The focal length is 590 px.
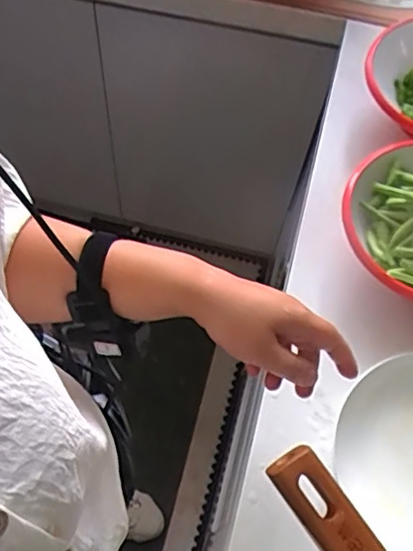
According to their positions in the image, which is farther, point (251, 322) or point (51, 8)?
point (51, 8)

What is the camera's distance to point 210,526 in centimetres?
128.7

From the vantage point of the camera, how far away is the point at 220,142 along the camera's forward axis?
121.7 centimetres

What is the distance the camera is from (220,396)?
4.555ft

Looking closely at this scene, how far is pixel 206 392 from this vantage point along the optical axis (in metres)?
1.39

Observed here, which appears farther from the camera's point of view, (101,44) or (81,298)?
(101,44)

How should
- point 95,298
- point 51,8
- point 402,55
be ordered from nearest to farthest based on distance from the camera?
1. point 95,298
2. point 402,55
3. point 51,8

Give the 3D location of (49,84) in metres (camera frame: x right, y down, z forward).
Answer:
(-0.320, -0.386, 1.158)

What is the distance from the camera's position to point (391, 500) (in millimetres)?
566

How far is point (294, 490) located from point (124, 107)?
96.8 centimetres

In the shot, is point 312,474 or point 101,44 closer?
point 312,474

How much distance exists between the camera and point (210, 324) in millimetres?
471

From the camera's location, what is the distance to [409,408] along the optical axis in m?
0.58

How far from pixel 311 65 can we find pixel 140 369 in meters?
0.81

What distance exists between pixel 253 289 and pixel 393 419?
21.6cm

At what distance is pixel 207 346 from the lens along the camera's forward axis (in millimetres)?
1388

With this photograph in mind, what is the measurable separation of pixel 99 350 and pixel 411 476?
1.038 ft

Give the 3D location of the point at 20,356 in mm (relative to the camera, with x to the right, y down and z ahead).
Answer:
(-95, 41, 291)

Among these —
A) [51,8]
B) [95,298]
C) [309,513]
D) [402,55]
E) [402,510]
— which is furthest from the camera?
[51,8]

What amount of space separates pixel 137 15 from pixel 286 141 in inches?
14.39

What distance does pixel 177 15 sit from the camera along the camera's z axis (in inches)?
35.99

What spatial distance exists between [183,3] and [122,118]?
1.154 feet

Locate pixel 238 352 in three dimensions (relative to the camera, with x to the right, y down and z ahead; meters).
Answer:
(0.024, 0.062, 0.475)
